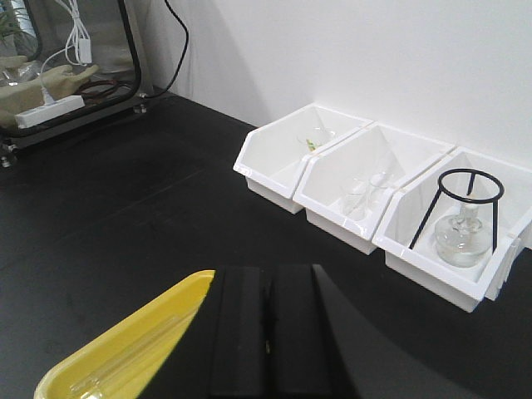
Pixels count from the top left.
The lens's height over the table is 466 millimeters.
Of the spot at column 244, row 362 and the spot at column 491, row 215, the spot at column 244, row 362 is higher.
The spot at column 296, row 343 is 393 millimeters above the table.
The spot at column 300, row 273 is 386 millimeters above the table.
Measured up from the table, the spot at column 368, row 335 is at 395 millimeters.
